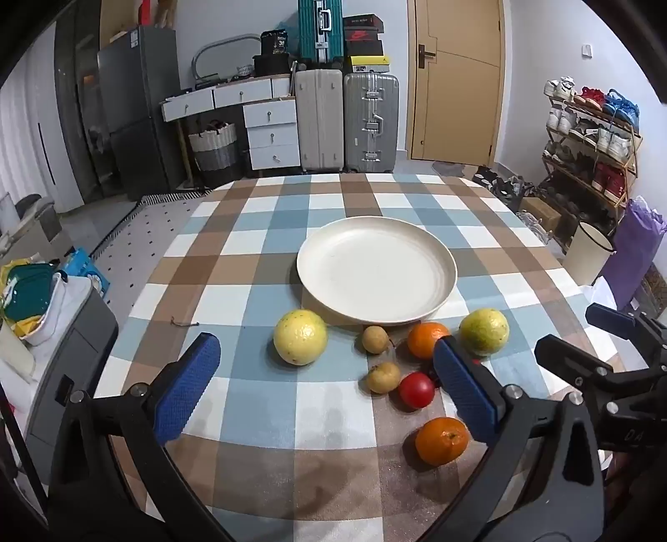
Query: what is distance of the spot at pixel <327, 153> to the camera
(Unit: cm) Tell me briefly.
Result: The z-distance from the camera to the spot at pixel <327, 153> is 176 cm.
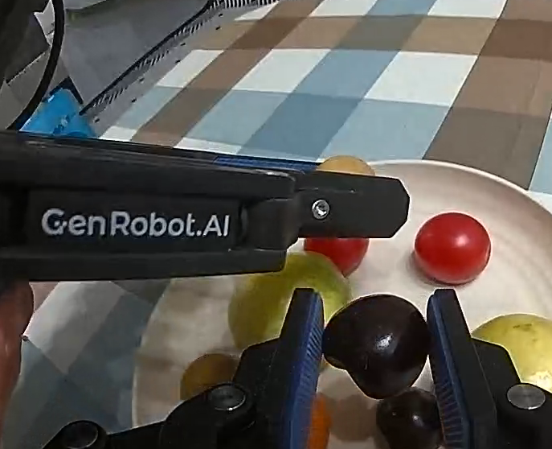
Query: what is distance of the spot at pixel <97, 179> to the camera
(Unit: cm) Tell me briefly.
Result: The z-distance from the camera to the spot at pixel <97, 179> is 8 cm.
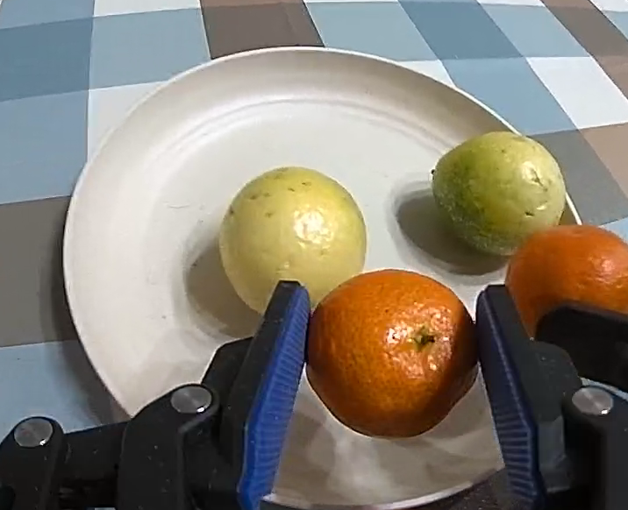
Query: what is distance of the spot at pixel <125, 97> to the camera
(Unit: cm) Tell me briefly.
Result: The z-distance from the camera to the spot at pixel <125, 97> is 25 cm.
